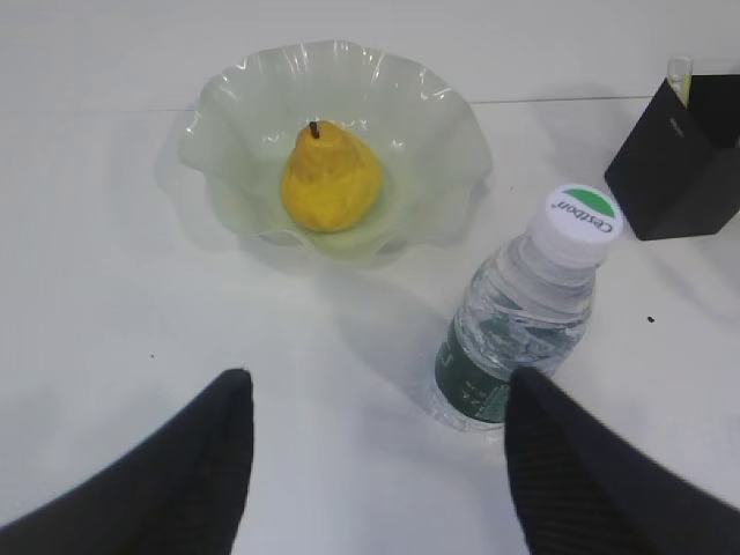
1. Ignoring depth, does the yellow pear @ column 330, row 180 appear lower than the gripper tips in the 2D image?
No.
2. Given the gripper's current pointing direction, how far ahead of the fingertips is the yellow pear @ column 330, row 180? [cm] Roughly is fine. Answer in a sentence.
It's 27 cm.
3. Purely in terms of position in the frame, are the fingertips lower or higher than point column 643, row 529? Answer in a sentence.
The fingertips are higher in the frame.
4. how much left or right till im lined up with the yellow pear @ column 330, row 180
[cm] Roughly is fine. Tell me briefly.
3 cm to the left or so.
